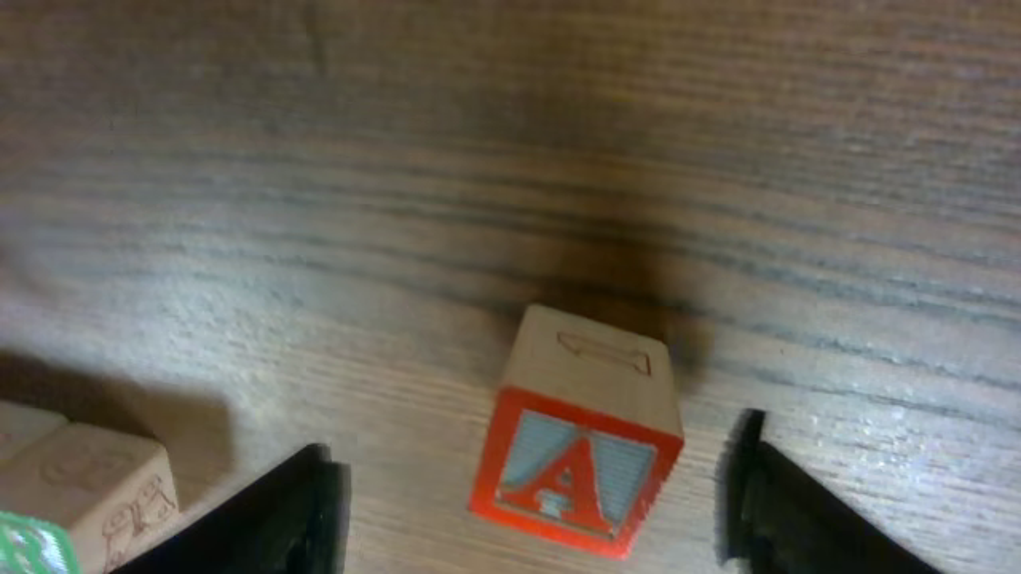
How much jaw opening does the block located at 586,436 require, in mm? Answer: Roughly 30 millimetres.
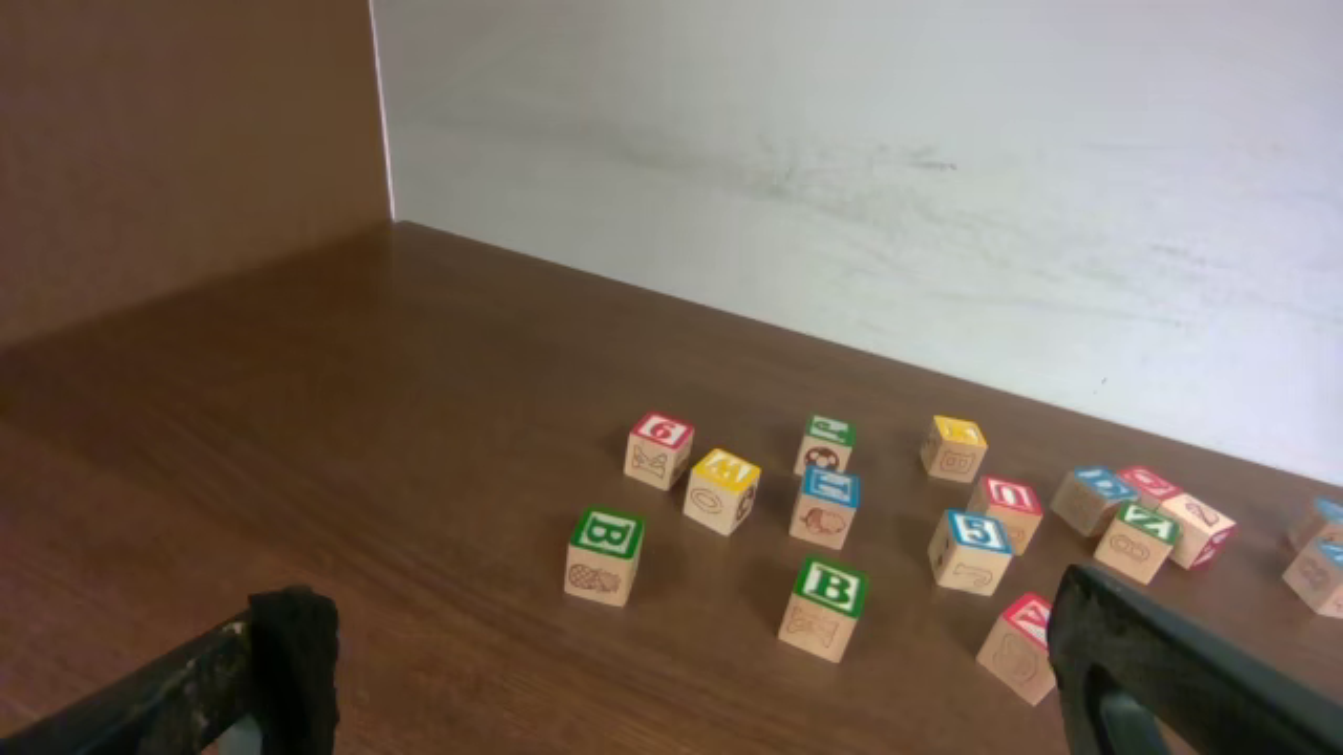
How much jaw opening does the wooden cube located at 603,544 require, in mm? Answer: Roughly 31 millimetres.
